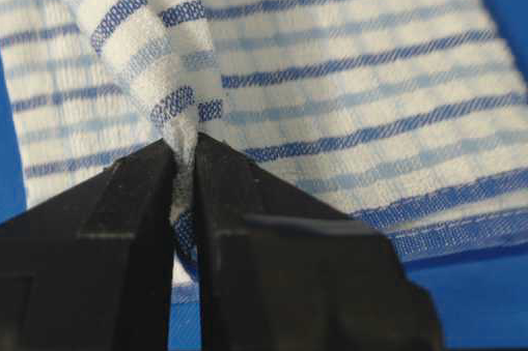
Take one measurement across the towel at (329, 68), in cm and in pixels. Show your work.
Actual size ≈ 19.0 cm
Endpoints: (4, 68), (515, 68)
Size in the image = 515 − 4 = 511 px
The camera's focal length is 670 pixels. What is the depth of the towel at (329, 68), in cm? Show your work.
Distance = focal length × actual size / size in the image = 670 × 19.0 / 511 = 24.9 cm
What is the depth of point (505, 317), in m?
0.218
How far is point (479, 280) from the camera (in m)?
0.222
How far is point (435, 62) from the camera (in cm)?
24.7
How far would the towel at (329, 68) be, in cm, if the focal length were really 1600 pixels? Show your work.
Distance = focal length × actual size / size in the image = 1600 × 19.0 / 511 = 59.5 cm
